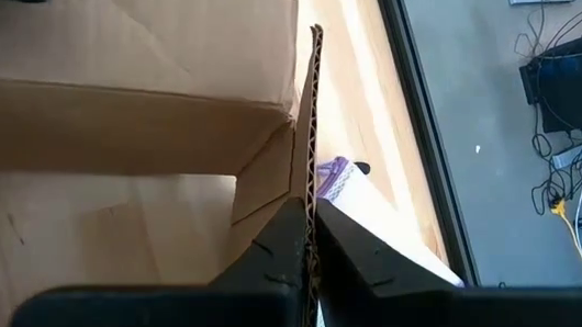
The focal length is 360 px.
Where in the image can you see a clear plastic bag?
(337, 179)

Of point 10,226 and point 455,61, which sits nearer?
point 10,226

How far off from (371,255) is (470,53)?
231.9 centimetres

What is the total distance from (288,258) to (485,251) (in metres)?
2.160

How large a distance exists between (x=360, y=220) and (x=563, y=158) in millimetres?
2520

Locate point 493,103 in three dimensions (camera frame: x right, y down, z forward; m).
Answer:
(1.162, -0.346, 2.088)

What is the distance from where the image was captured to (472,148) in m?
1.967

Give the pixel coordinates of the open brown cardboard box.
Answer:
(146, 100)

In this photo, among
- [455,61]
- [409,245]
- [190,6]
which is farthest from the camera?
[455,61]

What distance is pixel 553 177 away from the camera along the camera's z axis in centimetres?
223.9

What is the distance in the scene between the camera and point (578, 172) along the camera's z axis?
2.311m

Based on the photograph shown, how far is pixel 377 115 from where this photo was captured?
39.8 centimetres

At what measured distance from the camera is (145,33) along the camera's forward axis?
0.152m

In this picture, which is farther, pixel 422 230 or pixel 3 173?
pixel 422 230

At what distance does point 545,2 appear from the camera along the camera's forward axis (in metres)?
2.404

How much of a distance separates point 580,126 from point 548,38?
626 millimetres

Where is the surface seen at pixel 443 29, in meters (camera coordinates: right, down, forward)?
(0.841, -0.747, 1.990)

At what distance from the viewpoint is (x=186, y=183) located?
0.969 feet

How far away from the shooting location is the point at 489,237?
6.374 feet
